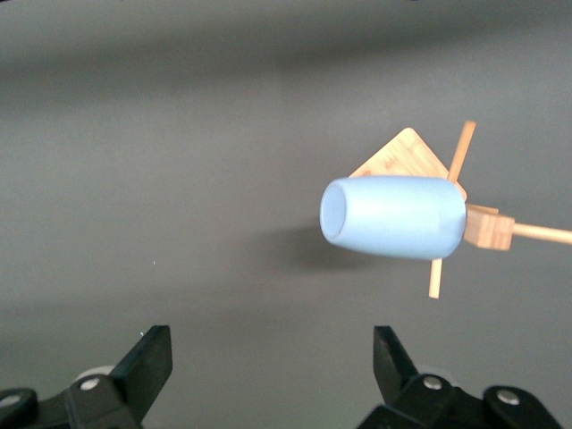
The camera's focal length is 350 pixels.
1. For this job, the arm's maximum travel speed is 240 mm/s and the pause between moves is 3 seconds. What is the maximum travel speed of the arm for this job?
240 mm/s
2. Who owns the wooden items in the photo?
The photo does not show who owns the wooden items, so I cannot tell.
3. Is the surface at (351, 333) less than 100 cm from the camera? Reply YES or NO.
YES
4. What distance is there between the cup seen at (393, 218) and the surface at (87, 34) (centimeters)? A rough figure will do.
about 64 cm
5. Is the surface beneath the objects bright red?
No, it is grey.
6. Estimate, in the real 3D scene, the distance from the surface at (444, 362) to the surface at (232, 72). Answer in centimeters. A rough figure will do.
about 64 cm
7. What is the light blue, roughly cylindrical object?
It is a light blue cup lying on its side.
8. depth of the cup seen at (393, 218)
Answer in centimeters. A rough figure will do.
about 27 cm
